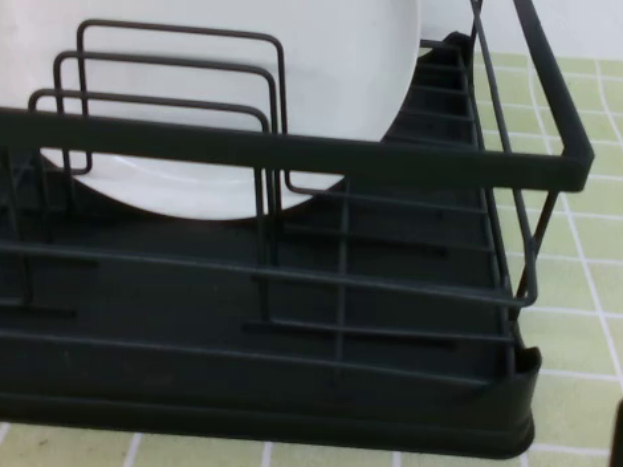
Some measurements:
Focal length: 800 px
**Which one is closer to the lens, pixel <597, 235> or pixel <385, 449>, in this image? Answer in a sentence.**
Pretty sure it's pixel <385, 449>.

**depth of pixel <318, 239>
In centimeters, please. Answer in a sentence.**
I'd say 39 centimeters.

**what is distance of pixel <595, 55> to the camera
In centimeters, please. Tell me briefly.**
58 centimeters, roughly.

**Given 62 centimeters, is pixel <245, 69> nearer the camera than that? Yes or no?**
Yes.

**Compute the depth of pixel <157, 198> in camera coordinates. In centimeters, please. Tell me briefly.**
40 centimeters.

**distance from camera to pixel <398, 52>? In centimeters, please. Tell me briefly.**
Close to 35 centimeters.

